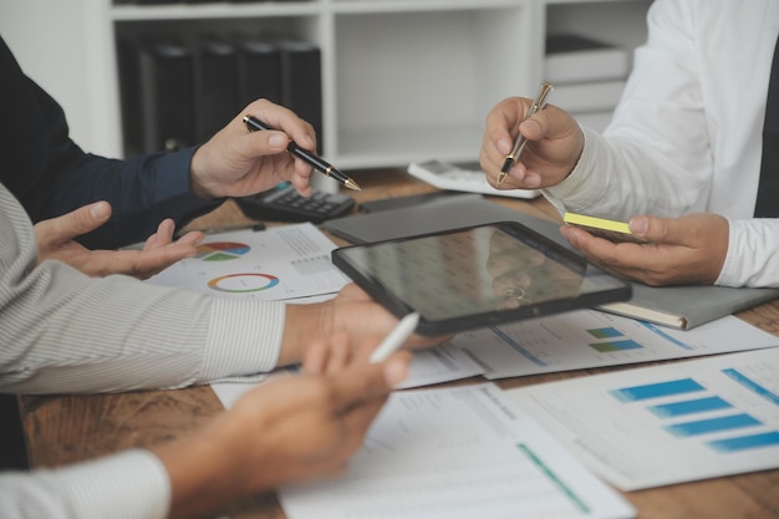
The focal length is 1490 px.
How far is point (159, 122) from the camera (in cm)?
236.3
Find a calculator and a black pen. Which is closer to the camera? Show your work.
Calculator: pixel (294, 205), depth ≈ 165.5 cm
Black pen: pixel (305, 156), depth ≈ 146.3 cm
Comparison: 146.3 < 165.5
Answer: black pen
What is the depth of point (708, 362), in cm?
125.6
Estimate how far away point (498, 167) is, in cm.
146.3
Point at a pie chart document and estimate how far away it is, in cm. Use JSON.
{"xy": [260, 265], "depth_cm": 146.2}
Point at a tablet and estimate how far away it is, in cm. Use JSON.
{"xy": [477, 276], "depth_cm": 124.5}
